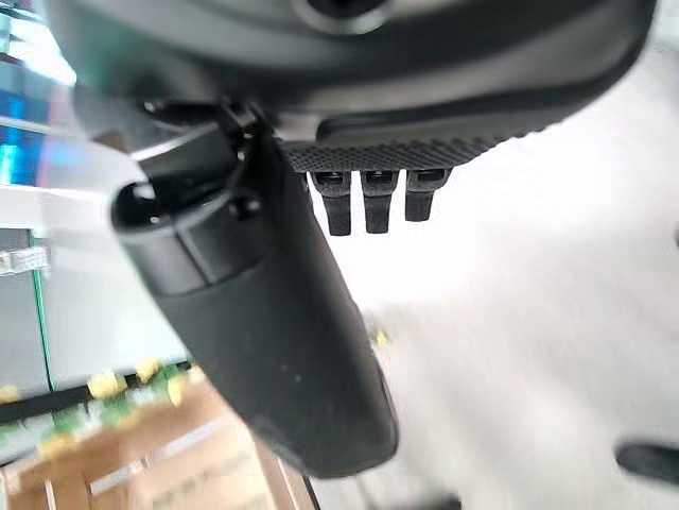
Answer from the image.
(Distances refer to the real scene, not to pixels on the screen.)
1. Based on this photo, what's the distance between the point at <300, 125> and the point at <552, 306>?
659 mm
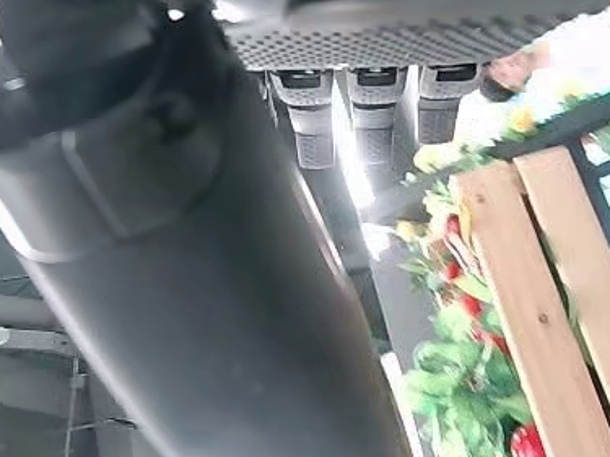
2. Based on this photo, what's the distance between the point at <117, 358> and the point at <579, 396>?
580 mm
